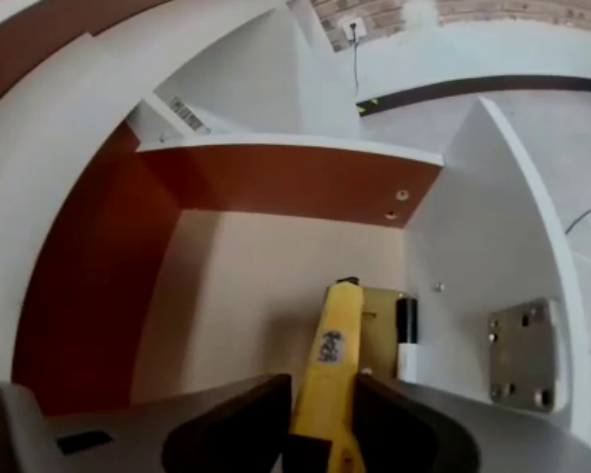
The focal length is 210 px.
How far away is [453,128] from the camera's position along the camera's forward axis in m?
0.787

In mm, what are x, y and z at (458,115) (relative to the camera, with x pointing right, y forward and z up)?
(746, 806, 607)

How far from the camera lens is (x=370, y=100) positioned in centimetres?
103.1

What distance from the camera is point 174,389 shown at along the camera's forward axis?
0.583 feet

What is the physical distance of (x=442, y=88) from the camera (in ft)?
2.846

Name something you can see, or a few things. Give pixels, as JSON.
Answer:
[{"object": "drawer", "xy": [478, 256]}, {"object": "black-and-white marker", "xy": [408, 328]}]

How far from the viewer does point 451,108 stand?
0.847 m

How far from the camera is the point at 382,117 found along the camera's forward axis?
1045 millimetres

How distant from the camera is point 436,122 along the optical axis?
0.849 meters

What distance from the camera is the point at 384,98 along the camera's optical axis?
39.58 inches
